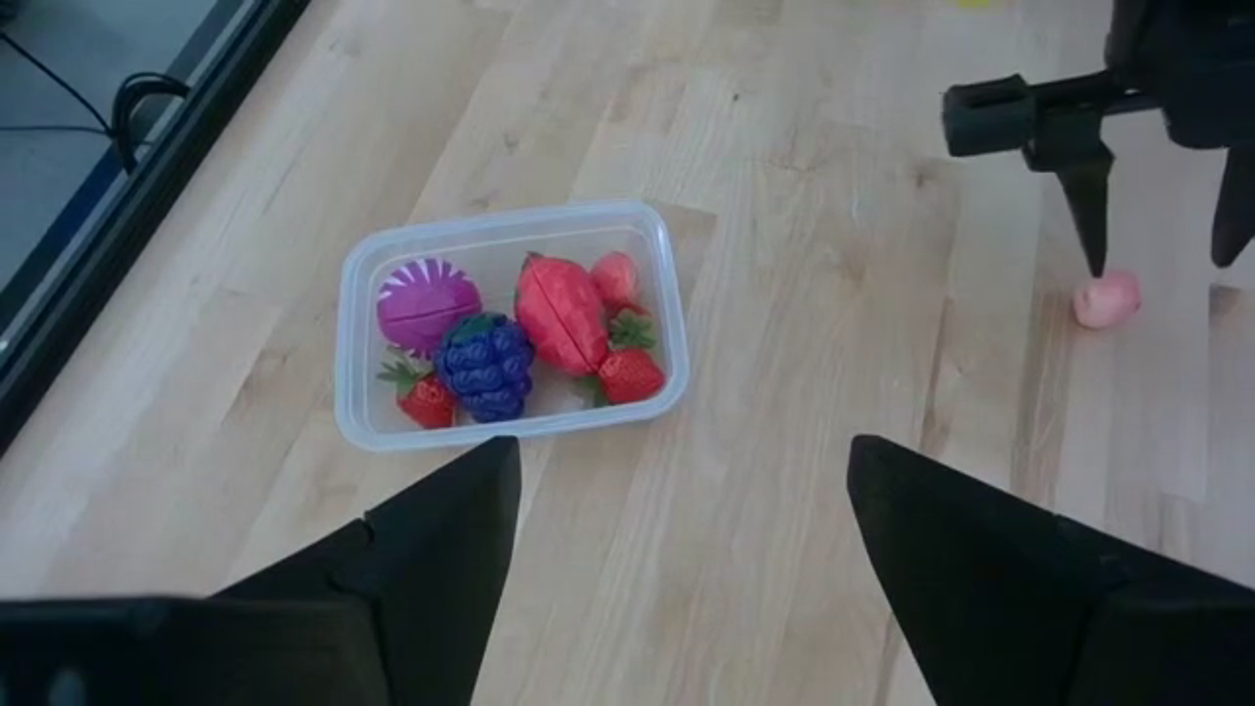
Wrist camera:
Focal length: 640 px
Judging by true size rather than image size, which is smaller: the container seen at x=577, y=232 or the produce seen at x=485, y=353?
1: the container 2: the produce
Answer: 2: the produce
Should the container seen at x=577, y=232 go down or up in the frame in order to reach the produce?
1: up 2: down
Answer: 2: down
On screen, relative to the strawberry seen at x=424, y=399, is the container seen at x=577, y=232 up or down?
1: up 2: down
Answer: 1: up
From the pink fruit seen at x=428, y=295 to the produce seen at x=485, y=353: what is the 3D move in camera-relative left/right, up/down and forward/back?
1: 3.6 cm to the right, 3.1 cm up, 2.5 cm back 2: 3.6 cm to the left, 3.1 cm down, 2.5 cm back 3: 3.6 cm to the left, 3.1 cm up, 2.5 cm back 4: 3.6 cm to the right, 3.1 cm down, 2.5 cm back
Answer: 4: 3.6 cm to the right, 3.1 cm down, 2.5 cm back
